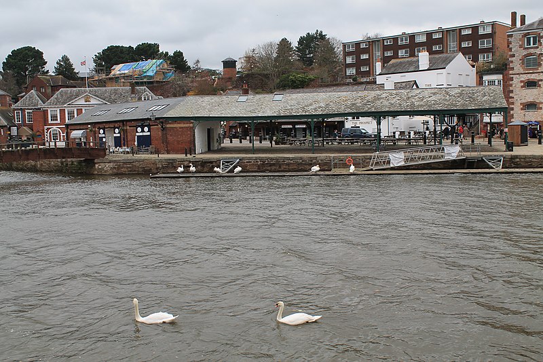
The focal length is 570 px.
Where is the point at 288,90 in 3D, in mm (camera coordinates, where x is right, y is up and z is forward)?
(1976, 10727, 67375)

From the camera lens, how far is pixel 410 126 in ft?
192

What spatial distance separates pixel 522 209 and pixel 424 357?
13.7 meters

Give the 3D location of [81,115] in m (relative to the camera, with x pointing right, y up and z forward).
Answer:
(-17.48, 6.00, 52.25)

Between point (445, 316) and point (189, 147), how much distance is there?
33749 mm

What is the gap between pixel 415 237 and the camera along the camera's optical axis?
1766 centimetres

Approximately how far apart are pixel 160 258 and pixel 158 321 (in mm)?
4849

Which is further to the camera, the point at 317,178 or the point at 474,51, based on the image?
the point at 474,51

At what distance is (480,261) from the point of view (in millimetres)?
14898

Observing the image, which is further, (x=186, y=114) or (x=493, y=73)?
(x=493, y=73)

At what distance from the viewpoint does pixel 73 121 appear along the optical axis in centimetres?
5044

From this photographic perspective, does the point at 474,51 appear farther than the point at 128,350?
Yes

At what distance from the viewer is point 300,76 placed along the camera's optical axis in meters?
79.6

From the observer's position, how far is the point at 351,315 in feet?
38.1

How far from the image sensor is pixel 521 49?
159 ft

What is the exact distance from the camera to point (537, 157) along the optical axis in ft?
110

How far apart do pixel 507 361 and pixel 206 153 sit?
35.1m

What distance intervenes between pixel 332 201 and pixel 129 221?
865cm

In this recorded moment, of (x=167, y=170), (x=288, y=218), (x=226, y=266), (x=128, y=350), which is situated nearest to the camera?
(x=128, y=350)

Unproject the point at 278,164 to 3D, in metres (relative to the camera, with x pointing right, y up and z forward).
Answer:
(0.47, 1.07, 37.38)

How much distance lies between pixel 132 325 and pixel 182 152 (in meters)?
32.4

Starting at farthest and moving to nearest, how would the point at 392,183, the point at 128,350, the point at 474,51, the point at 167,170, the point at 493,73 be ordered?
1. the point at 474,51
2. the point at 493,73
3. the point at 167,170
4. the point at 392,183
5. the point at 128,350

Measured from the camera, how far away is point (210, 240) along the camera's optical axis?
18.0m
